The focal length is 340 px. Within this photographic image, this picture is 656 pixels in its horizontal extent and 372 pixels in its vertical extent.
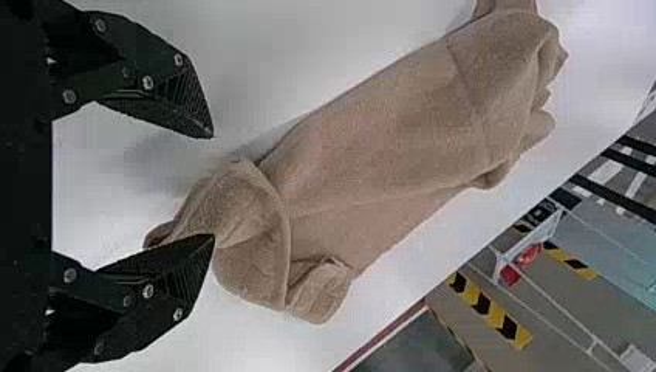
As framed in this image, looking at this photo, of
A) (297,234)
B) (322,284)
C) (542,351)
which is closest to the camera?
(297,234)

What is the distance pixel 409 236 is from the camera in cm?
47.0

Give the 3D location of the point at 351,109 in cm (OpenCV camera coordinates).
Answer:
(1.6, -6.5, 28.9)

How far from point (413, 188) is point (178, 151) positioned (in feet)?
0.709

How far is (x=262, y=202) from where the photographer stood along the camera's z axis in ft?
0.759

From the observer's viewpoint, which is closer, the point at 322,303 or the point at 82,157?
the point at 82,157

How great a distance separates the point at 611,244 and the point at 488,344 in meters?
1.008

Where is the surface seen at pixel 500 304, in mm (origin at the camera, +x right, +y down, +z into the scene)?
(1031, 738, 2054)

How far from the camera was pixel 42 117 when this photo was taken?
97 millimetres

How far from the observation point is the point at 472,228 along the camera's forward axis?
58.0 cm

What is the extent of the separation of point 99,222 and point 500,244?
8.200 ft

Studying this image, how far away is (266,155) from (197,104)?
0.109 m

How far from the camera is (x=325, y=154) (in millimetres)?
292

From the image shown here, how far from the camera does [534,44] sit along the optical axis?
283mm

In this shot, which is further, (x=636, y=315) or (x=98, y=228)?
(x=636, y=315)

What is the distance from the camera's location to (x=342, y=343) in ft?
1.753

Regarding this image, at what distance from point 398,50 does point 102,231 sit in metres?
0.270

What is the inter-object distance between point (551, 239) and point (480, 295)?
0.668 m

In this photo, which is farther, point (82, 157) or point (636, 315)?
point (636, 315)

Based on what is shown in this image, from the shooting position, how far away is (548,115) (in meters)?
0.402

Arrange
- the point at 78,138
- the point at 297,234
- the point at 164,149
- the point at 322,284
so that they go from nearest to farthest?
1. the point at 78,138
2. the point at 164,149
3. the point at 297,234
4. the point at 322,284

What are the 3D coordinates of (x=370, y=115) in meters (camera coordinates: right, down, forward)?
(0.034, -0.062, 0.302)

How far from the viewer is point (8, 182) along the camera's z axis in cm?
9.3
